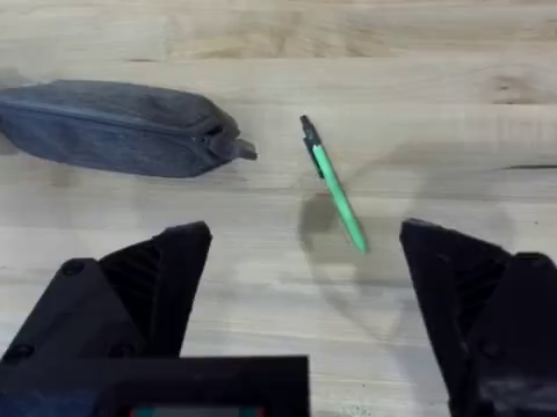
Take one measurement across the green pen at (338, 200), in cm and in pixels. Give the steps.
True span: about 14.5 cm
Endpoints: (301, 117), (362, 251)
Span in pixels = sqrt((362 - 301)^2 + (251 - 117)^2) = 147 px
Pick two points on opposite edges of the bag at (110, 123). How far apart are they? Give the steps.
True span: about 8.3 cm
Endpoints: (104, 170), (116, 83)
Span in pixels = sqrt((116 - 104)^2 + (170 - 83)^2) = 88 px
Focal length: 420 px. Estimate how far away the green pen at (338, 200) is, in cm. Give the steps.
Depth = focal length * true span / span in pixels = 420 * 14.5 / 147 = 41.4 cm
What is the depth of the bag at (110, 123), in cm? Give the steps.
Depth = focal length * true span / span in pixels = 420 * 8.3 / 88 = 39.6 cm
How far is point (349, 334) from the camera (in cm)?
42.6
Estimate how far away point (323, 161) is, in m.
0.413
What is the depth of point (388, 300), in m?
0.419
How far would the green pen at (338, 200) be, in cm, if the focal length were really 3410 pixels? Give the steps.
Depth = focal length * true span / span in pixels = 3410 * 14.5 / 147 = 336.4 cm
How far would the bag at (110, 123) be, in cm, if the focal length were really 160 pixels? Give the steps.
Depth = focal length * true span / span in pixels = 160 * 8.3 / 88 = 15.1 cm
